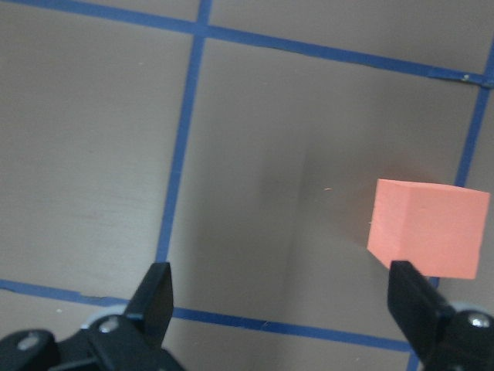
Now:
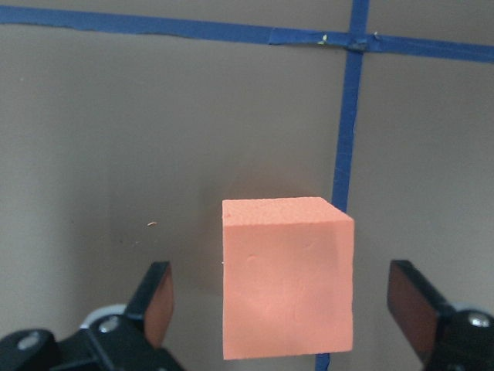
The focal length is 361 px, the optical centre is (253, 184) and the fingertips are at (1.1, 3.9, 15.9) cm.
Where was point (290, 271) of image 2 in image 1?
[445, 222]
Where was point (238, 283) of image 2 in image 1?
[412, 224]
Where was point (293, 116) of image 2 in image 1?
[435, 126]
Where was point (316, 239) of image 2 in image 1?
[464, 202]
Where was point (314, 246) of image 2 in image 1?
[462, 207]
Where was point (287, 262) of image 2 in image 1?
[444, 215]
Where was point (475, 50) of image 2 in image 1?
out of view
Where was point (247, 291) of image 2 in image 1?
[416, 230]
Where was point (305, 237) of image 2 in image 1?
[457, 201]
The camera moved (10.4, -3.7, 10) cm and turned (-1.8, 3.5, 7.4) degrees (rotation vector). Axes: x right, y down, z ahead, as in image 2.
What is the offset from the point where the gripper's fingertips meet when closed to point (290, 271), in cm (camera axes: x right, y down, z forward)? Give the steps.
Match in image 1: (445, 222)
Lens distortion: small
Corrected for the turn = (445, 222) rotated by (1.8, -3.5, -7.4) degrees = (420, 187)
Parallax in x = 420 - 290 = 130 px
Pixels from centre = 420 - 253 = 167 px
Depth = (focal length * move right - pixels from centre * move ahead) / parallax = (361 * 10.4 - 167 * 10) / 130 = (3754.4 - 1670) / 130 = 2084.4 / 130 = 16.0 cm
Right of the camera = (x - centre x) * depth / focal length = (290 - 253) * 16.0 / 361 = 1.6 cm
Down from the camera = (y - centre y) * depth / focal length = (271 - 184) * 16.0 / 361 = 3.9 cm
From the fingertips = (right, down, depth) - fingertips = (1.6, 3.9, 16.0) - (1.1, 3.9, 15.9) = (0.5, 0.0, 0.1) cm
Between the fingers? yes
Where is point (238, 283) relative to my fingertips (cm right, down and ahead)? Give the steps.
Match in image 1: (412, 224)
Lens distortion: small
Corrected for the turn = (412, 224) rotated by (1.8, -3.5, -7.4) degrees = (389, 193)
Parallax in x = 389 - 238 = 151 px
Pixels from centre = 389 - 253 = 136 px
Depth = (focal length * move right - pixels from centre * move ahead) / parallax = (361 * 10.4 - 136 * 10) / 151 = (3754.4 - 1360) / 151 = 2394.4 / 151 = 15.9 cm
Right of the camera = (x - centre x) * depth / focal length = (238 - 253) * 15.9 / 361 = -0.7 cm
Down from the camera = (y - centre y) * depth / focal length = (283 - 184) * 15.9 / 361 = 4.4 cm
From the fingertips = (right, down, depth) - fingertips = (-0.7, 4.4, 15.9) - (1.1, 3.9, 15.9) = (-1.8, 0.5, 0.0) cm
Between the fingers? yes
